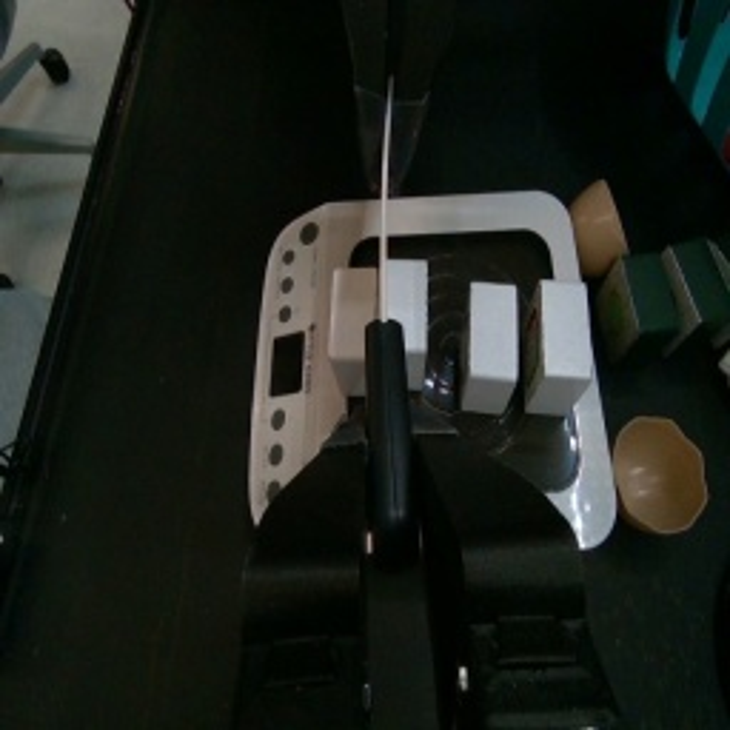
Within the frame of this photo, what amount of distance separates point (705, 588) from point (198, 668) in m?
0.254

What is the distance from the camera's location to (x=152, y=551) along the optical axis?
0.821ft

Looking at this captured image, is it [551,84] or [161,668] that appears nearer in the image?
[161,668]

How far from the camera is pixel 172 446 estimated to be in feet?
0.887

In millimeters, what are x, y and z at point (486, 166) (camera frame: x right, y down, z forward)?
(84, -103, 306)

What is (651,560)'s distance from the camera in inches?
8.76

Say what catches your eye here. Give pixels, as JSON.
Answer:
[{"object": "board", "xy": [300, 266]}, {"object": "black-handled knife", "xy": [392, 429]}, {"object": "brown cup", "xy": [671, 477]}]

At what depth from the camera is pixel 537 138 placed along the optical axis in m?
0.311

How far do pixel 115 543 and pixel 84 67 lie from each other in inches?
58.78

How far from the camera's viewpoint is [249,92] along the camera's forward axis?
367mm

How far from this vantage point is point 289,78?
0.368 m

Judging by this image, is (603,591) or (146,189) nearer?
(603,591)

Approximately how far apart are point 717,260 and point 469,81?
0.192 meters

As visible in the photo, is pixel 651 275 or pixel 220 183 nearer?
pixel 651 275

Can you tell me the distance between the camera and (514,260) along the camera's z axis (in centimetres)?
26.2

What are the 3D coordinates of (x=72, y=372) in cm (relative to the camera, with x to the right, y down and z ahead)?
(-19.4, 0.3, 29.5)

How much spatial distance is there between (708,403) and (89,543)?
0.353m

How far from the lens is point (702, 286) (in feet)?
0.721
